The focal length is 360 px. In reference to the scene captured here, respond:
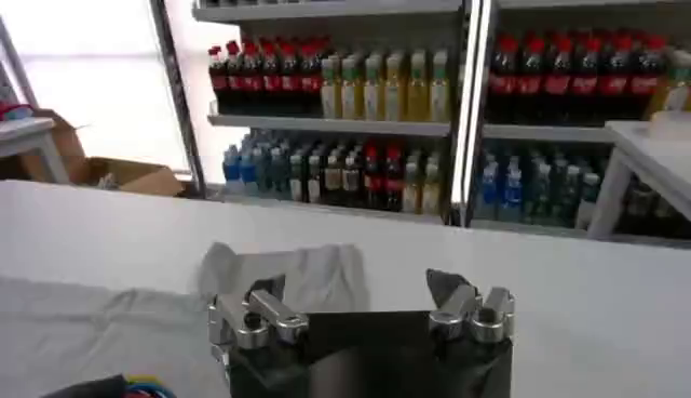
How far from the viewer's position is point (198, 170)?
4.488 ft

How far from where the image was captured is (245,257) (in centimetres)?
41.8

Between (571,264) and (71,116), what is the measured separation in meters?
3.056

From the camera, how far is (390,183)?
4.124 ft

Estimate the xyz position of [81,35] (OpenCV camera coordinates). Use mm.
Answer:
(-1605, -1019, 2117)

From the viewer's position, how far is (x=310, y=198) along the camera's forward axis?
137.4 centimetres

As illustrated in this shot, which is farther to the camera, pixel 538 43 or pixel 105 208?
pixel 538 43

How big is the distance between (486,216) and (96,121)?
2552 mm

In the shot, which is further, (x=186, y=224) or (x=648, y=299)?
(x=186, y=224)

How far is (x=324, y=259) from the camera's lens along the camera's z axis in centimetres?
41.3

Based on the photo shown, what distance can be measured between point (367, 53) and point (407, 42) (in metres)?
0.221

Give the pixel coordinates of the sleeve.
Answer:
(292, 270)

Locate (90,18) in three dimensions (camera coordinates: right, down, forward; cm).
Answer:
(-150.3, -108.0, 204.9)

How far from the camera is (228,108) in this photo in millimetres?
1342

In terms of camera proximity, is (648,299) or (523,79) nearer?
(648,299)

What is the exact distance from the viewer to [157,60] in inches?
80.47

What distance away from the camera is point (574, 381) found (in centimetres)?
26.9

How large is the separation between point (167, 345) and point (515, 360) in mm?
293
